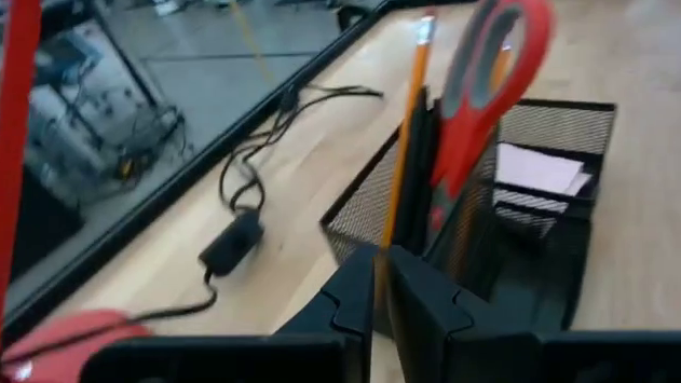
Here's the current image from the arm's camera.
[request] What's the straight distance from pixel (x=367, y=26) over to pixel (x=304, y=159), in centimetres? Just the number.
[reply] 37.9
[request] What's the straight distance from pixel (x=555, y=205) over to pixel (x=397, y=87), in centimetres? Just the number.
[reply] 27.1
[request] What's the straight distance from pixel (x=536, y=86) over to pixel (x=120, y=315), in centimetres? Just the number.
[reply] 44.9
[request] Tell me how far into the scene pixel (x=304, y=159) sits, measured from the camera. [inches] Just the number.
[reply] 15.0
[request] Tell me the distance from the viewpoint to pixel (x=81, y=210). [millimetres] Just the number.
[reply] 1935
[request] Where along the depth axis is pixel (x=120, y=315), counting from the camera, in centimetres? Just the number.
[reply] 27.0
